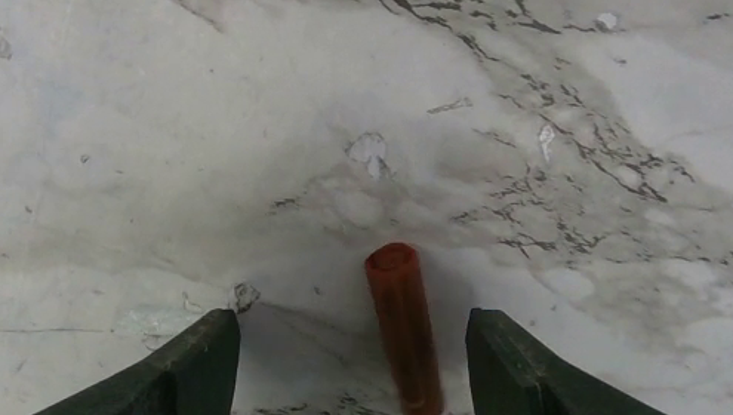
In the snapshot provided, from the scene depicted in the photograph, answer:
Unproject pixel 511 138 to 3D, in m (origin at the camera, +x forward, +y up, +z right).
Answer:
(0.147, 0.016, 0.033)

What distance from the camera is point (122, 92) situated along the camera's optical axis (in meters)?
0.142

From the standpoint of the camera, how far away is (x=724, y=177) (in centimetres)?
15.0

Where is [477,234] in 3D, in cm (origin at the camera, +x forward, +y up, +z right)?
(15.1, -0.7, 2.6)

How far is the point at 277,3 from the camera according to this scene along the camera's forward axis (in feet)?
0.458

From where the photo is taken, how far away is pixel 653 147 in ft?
0.485

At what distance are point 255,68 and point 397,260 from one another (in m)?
0.053

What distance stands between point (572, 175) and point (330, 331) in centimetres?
6.8

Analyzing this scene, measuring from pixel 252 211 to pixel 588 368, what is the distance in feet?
0.302

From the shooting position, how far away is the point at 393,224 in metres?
0.150

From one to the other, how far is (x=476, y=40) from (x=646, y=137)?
0.046m

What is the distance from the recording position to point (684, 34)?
14.3 centimetres

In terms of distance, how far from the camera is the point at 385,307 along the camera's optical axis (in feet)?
0.490

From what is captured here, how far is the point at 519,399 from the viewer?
9.6 cm

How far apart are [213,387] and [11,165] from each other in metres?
0.070

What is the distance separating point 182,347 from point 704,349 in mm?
127

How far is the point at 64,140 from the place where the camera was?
5.68 inches

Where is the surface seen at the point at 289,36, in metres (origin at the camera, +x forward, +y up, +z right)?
(0.141, 0.037, -0.017)

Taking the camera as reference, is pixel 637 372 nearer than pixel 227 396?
No
